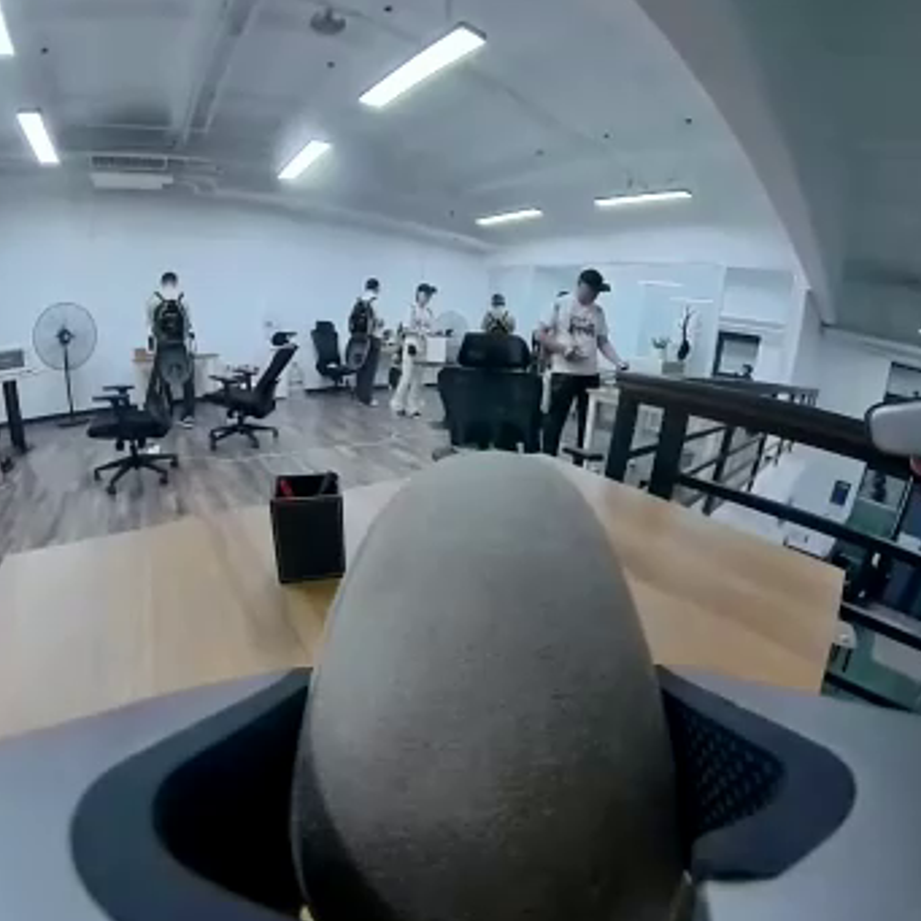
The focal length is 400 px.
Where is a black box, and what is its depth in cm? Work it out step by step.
Location: (309, 530)
Opposite edges: (274, 530), (342, 525)
Span in the image = √((342 − 274)² + (530 − 525)²) = 68 px
Real span ≈ 8.3 cm
Depth = focal length × real span / span in the image = 400 × 8.3 / 68 = 48.8 cm
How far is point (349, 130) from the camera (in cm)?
381.7
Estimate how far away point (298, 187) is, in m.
4.317
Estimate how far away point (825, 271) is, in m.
3.004
